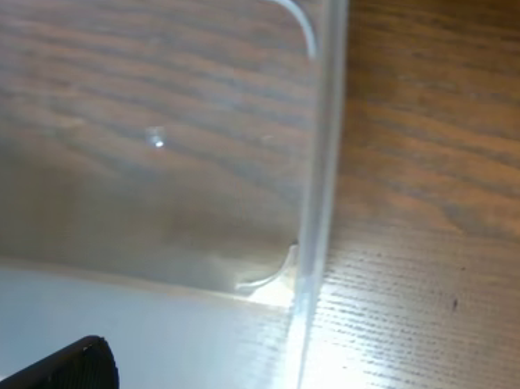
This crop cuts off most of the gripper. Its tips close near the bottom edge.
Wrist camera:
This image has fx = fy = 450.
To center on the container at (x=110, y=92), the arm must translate left.
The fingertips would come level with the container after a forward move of 160 millimetres.
